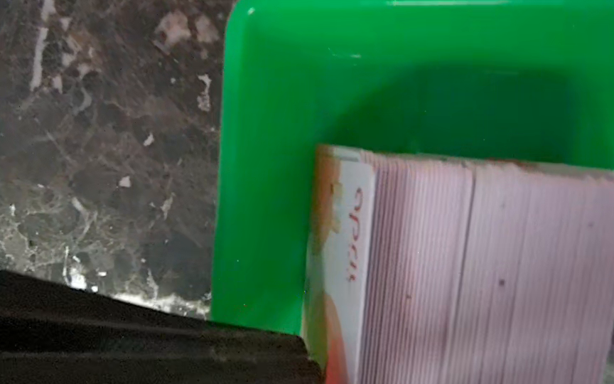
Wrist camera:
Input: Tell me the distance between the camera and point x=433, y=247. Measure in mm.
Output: 96
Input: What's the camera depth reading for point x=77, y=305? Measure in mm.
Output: 111
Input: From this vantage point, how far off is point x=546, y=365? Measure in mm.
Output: 90
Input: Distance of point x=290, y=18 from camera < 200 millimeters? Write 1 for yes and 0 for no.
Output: 1
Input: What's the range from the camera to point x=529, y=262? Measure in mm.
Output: 90
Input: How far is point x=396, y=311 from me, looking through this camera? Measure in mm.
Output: 100
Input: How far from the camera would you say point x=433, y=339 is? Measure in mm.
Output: 98
